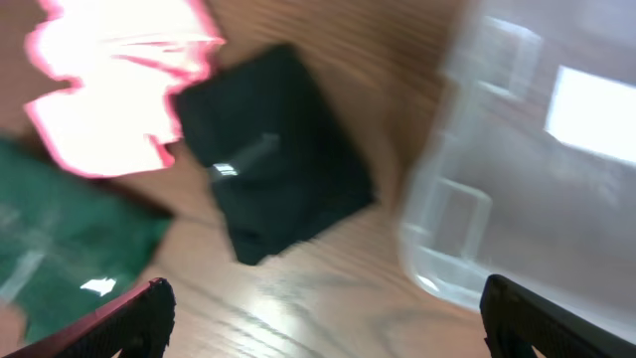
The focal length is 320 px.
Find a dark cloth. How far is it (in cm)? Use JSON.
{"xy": [292, 182], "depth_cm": 27.3}
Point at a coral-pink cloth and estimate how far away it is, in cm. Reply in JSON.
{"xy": [126, 48], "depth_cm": 28.3}
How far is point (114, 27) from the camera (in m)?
0.29
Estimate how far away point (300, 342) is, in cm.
30.3
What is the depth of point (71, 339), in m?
0.06
